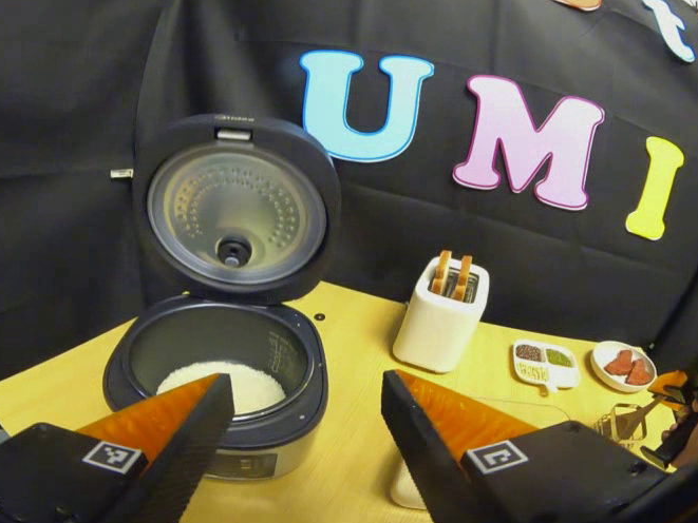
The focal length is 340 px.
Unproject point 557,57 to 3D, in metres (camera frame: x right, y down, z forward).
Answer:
(0.519, -0.514, 0.540)

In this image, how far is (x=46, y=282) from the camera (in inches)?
24.98

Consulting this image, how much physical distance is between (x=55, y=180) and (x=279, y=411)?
828 millimetres

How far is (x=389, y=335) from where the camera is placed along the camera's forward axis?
0.66 metres

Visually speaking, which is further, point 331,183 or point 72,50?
point 72,50

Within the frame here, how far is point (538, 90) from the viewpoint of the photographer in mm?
592

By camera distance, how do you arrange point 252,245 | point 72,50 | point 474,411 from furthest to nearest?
1. point 72,50
2. point 252,245
3. point 474,411

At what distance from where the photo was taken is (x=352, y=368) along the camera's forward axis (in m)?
0.55

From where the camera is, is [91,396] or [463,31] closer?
[91,396]

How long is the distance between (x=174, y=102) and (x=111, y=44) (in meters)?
0.30

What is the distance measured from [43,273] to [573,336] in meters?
1.42

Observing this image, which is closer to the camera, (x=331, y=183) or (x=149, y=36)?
(x=331, y=183)

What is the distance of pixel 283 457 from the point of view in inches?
10.01

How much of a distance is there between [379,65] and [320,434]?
83.9 cm

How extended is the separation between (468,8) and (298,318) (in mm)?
855

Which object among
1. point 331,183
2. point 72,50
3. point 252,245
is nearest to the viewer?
point 331,183

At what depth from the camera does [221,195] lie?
0.34m

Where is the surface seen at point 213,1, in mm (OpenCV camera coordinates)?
(-374, -860, 643)

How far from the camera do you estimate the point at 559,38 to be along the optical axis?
1.685 feet

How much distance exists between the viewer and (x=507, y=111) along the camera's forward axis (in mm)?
632

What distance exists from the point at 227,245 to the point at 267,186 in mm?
101

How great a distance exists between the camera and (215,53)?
713 millimetres

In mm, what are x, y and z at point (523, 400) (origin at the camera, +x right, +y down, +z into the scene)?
(313, 285, 495)
